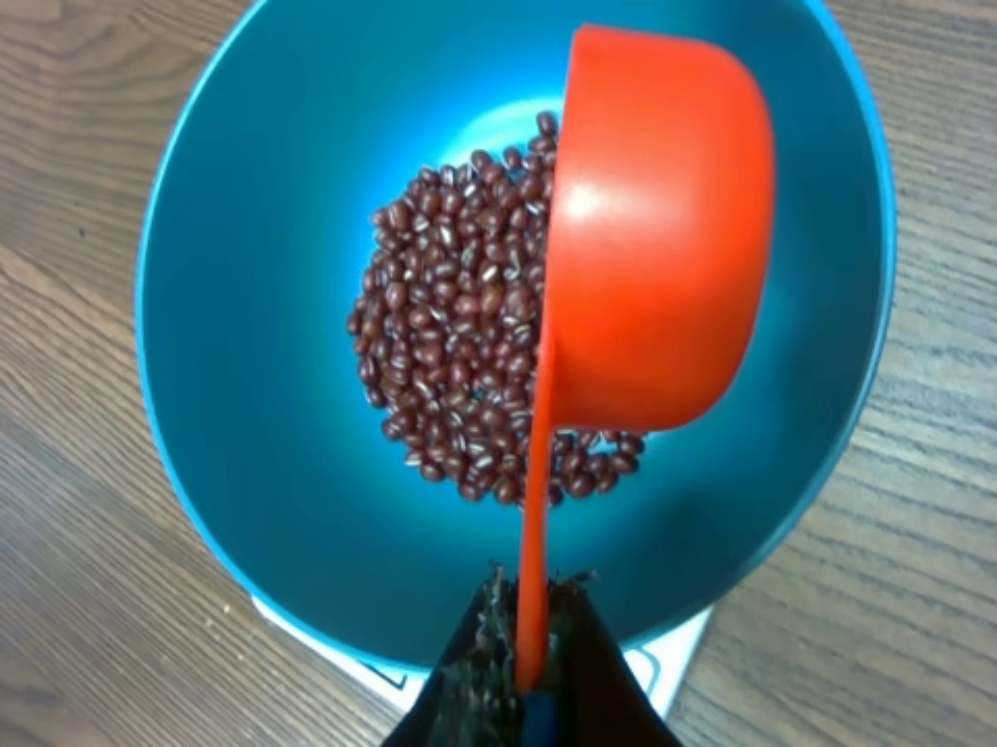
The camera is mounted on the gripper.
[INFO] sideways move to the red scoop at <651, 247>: 1.4 cm to the right
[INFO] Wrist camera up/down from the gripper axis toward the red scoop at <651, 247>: up
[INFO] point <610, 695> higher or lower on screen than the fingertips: lower
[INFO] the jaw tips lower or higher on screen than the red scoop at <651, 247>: lower
